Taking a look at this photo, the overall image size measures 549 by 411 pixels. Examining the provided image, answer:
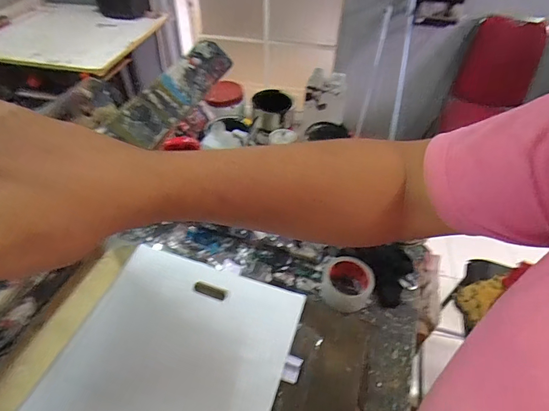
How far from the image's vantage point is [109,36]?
1.79 meters

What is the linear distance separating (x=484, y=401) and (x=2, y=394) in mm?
673

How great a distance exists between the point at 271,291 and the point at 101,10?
1.93 meters

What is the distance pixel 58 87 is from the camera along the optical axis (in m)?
1.66

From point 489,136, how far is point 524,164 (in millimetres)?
30

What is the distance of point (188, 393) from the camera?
602mm

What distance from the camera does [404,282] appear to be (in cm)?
71.6

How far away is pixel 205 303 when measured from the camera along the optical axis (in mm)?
675

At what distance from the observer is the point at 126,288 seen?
0.67 metres

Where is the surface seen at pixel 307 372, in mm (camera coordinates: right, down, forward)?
(55, 282, 598)

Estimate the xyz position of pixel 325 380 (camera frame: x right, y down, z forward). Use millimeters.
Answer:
(86, 292, 592)

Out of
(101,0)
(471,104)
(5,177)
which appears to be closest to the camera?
(5,177)

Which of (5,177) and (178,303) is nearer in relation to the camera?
(5,177)

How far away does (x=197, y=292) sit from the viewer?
0.68m

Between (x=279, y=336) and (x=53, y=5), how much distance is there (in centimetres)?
213.7

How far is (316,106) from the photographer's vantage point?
0.86 meters

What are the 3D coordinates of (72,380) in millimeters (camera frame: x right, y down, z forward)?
(-337, 291, 590)

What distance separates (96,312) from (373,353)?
1.662 feet

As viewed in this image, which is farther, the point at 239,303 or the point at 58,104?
the point at 239,303

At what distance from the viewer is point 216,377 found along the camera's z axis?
0.61m

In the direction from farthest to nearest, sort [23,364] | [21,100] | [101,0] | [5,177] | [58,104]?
[101,0]
[21,100]
[23,364]
[58,104]
[5,177]

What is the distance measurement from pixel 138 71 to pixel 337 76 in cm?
170.2

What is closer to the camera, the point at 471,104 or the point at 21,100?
the point at 21,100
